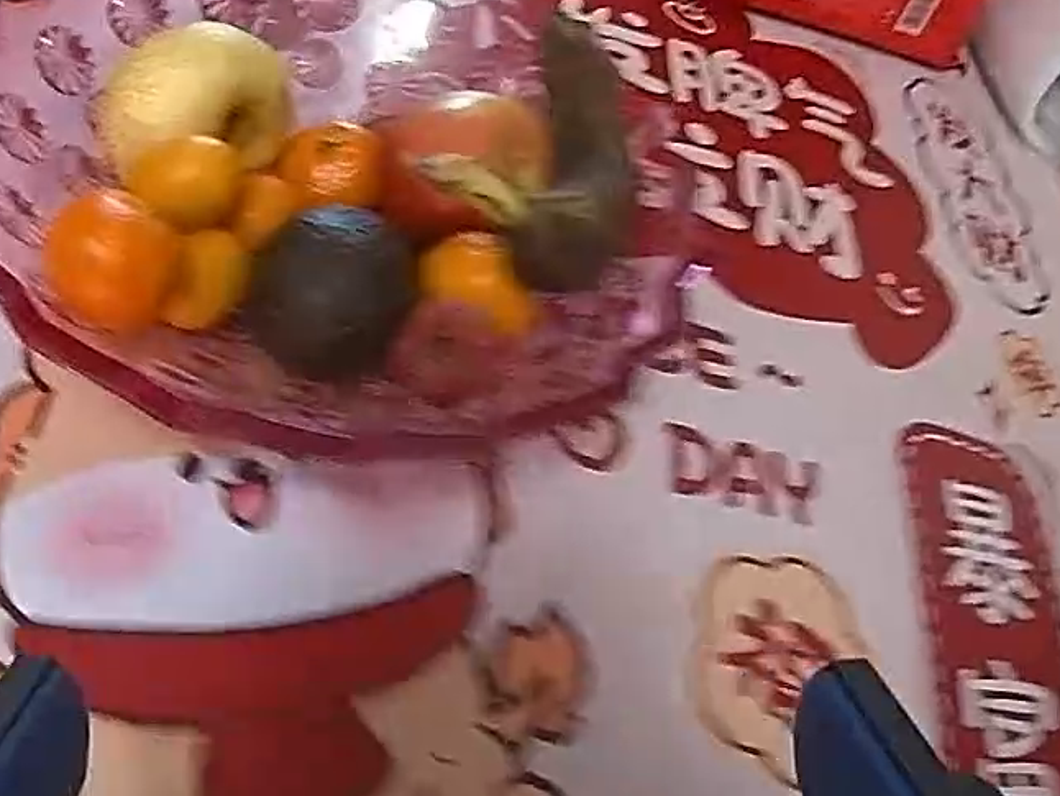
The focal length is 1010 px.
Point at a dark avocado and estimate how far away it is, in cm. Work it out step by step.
Location: (330, 301)
Opposite edges: (287, 369), (372, 214)
Size in pixels = √((372 − 287)² + (369 − 214)²) = 177 px
Physical size ≈ 5.7 cm
Depth = focal length × physical size / size in pixels = 1010 × 5.7 / 177 = 32.5 cm
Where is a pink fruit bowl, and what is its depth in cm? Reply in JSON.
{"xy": [384, 27], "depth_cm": 42.4}
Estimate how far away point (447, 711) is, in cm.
30.1
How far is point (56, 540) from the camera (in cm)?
29.8
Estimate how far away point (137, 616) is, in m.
0.292
